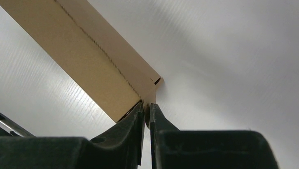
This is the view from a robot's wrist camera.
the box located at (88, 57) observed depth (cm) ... 16.6
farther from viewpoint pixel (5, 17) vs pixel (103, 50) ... pixel (5, 17)
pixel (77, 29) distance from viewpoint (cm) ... 16.2
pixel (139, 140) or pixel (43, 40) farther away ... pixel (43, 40)
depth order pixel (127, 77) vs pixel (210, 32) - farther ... pixel (210, 32)
